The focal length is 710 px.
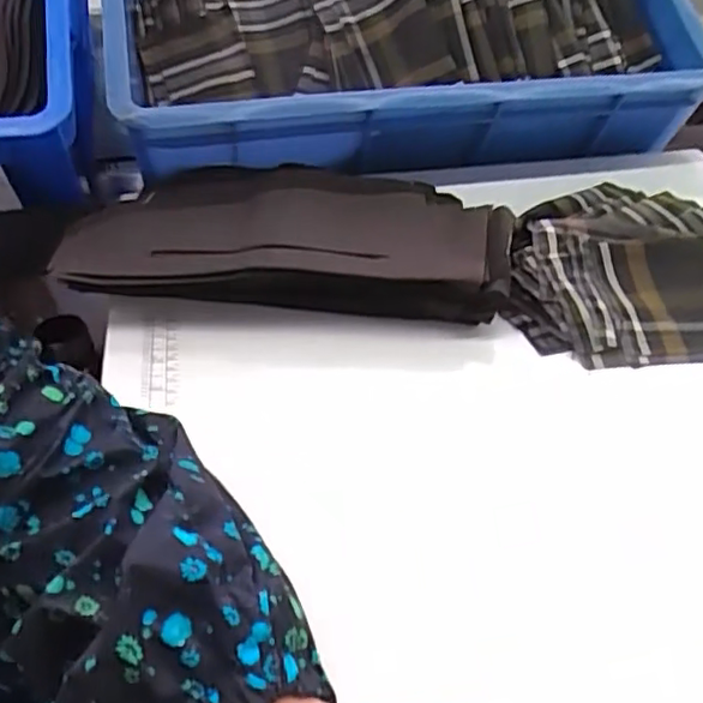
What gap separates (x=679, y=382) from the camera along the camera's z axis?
0.451m

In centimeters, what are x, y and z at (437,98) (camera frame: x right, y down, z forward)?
(7.0, -20.7, 58.6)

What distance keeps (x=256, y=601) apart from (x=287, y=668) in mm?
24

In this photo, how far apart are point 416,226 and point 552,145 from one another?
228mm

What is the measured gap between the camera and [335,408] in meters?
0.448

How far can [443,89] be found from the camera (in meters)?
0.579

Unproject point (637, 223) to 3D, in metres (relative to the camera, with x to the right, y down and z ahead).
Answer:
(0.209, -0.093, 0.520)

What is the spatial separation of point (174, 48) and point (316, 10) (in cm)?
13.5

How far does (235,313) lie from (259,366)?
0.057 m

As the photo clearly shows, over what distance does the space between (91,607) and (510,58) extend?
0.574 m

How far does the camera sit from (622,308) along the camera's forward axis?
18.18 inches

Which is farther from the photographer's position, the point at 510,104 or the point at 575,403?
the point at 510,104

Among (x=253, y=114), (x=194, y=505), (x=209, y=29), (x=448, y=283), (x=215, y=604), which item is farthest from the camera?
(x=209, y=29)

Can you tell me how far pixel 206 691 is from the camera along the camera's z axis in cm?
22.5

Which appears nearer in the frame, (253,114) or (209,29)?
(253,114)

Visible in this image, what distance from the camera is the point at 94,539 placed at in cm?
26.0

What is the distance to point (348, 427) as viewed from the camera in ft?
1.482

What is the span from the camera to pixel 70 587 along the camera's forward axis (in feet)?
0.821

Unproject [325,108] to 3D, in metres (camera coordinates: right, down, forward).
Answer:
(-0.020, -0.193, 0.567)

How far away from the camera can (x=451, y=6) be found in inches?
25.21

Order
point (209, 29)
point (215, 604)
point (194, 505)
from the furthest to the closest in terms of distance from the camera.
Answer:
point (209, 29), point (194, 505), point (215, 604)

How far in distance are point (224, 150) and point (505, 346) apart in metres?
0.293

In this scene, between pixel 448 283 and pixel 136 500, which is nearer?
pixel 136 500
